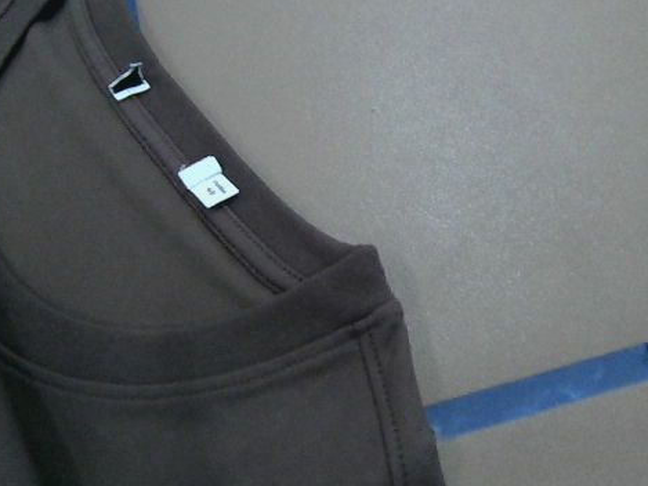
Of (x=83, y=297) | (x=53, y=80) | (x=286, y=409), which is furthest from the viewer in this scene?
(x=53, y=80)

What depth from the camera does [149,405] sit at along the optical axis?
179mm

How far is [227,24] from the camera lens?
0.250m

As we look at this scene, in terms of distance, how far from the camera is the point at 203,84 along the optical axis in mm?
236

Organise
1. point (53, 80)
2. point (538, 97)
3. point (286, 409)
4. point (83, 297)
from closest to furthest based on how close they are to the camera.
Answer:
point (286, 409) → point (83, 297) → point (538, 97) → point (53, 80)

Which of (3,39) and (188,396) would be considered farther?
(3,39)

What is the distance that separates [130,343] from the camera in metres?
0.188

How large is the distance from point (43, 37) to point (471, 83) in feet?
0.542

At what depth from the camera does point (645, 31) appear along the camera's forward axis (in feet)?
0.754

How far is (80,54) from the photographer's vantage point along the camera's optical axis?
9.76 inches

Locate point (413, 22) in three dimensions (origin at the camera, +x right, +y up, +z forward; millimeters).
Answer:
(34, 83, 242)

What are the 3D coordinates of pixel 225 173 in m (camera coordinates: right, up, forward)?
(-0.033, 0.023, 0.214)

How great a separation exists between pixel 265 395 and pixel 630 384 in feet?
0.327

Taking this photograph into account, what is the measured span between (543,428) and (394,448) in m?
0.040

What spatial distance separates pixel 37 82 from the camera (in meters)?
0.243

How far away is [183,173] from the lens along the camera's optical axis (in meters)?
0.215

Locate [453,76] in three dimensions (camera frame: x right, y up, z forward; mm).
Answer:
(46, 59, 228)

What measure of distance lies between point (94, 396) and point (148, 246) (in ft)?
0.161

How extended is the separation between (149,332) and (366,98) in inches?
4.27

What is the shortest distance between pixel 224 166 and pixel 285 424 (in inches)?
3.51

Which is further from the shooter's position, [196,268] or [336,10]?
[336,10]

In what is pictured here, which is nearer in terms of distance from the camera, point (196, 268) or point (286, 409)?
point (286, 409)

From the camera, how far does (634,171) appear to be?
202mm
